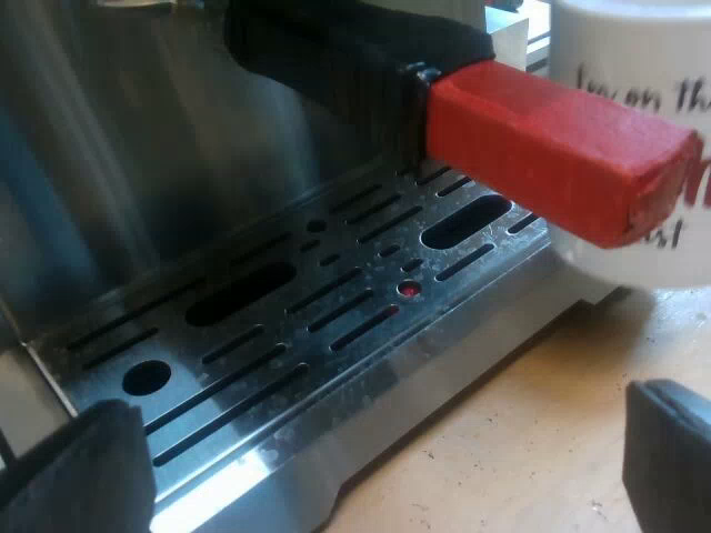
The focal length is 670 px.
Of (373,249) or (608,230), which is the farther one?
(373,249)

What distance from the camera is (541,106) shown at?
0.400ft

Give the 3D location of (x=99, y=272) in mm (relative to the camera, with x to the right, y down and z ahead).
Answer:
(-116, -5, 296)

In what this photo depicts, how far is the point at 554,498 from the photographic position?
27.5cm

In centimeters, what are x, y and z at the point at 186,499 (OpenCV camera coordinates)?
(-5.9, 7.1, 22.4)

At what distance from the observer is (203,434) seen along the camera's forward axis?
0.243 m

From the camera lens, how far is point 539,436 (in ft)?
0.976

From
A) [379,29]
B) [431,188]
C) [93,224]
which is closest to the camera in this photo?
[379,29]

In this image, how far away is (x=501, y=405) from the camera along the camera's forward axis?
311 millimetres

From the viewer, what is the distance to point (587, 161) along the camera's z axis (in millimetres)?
109

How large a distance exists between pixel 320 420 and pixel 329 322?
0.049 metres

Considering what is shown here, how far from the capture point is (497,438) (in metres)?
0.298

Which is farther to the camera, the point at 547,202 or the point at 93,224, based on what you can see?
the point at 93,224

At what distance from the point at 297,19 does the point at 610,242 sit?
89 mm

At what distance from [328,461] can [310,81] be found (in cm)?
14.7

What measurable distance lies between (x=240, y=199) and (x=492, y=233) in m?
0.123

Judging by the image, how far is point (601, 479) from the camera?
280 mm

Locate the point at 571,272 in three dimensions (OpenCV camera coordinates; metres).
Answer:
(0.098, -0.005, 0.319)

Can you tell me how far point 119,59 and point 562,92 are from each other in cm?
19.2

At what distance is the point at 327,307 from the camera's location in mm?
289

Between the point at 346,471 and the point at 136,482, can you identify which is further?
the point at 346,471

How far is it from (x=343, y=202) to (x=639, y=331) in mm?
164

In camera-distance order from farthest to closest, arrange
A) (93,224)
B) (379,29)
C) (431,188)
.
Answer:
(431,188)
(93,224)
(379,29)
